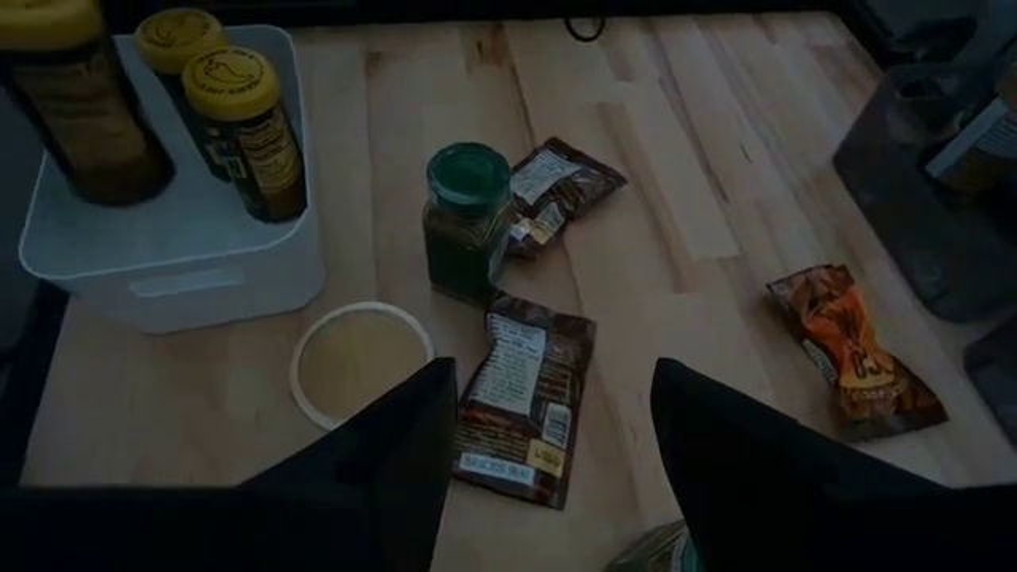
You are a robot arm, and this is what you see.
Which is shorter in length in real life, the lid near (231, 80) or the brown packet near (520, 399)?
a: the lid b: the brown packet
a: the lid
In this photo, would you say the brown packet is down or up from the lid?
a: down b: up
a: down
If the green-lidded jar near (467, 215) were slid to the brown packet, which way would it move in the image, down or up?
a: down b: up
a: down
Imagine someone sliding the lid over to the green-lidded jar. Right or left, in the image?
a: right b: left
a: right
Which side of the image would the lid move toward on its way to the brown packet, the left or the right?
a: left b: right
b: right
